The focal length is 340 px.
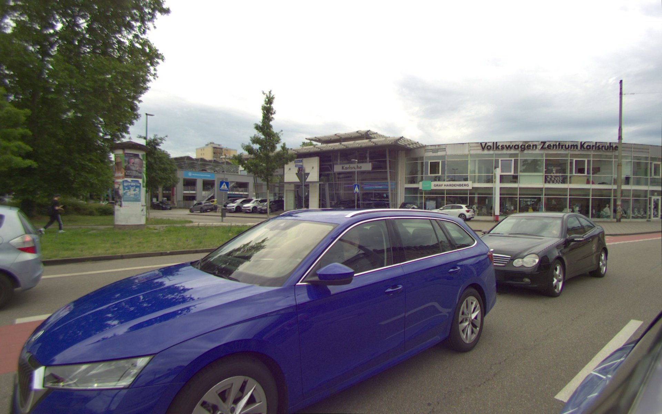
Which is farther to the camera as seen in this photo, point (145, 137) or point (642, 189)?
point (642, 189)

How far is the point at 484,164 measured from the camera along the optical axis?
34.0 meters

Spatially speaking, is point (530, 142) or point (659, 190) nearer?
point (530, 142)

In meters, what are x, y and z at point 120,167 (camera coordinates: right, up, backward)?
(-10.01, 1.66, -16.59)

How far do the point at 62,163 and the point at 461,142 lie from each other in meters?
33.1

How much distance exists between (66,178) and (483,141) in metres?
34.2

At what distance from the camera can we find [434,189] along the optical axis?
36002mm

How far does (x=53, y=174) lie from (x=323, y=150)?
2431 centimetres

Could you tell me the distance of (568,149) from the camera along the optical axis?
31528 millimetres

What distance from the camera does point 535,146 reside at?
104 ft

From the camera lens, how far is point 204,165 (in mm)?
77539

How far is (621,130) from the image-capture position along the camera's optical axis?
30.7 metres

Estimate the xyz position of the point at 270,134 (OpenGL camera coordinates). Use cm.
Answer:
(-271, 318, -1658)

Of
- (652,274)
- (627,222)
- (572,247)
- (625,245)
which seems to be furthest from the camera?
(627,222)

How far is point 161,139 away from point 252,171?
37.4 ft

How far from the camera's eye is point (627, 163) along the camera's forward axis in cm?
3255

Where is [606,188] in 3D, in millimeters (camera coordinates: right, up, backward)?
(26491, 1333, -32377)

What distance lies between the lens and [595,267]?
7513mm

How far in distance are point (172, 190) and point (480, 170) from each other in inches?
2164

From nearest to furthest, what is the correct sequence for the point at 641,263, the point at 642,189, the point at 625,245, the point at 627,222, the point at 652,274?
1. the point at 652,274
2. the point at 641,263
3. the point at 625,245
4. the point at 627,222
5. the point at 642,189

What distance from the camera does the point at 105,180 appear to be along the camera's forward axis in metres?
22.8

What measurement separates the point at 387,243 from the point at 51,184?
2815cm

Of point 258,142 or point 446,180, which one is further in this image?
point 446,180
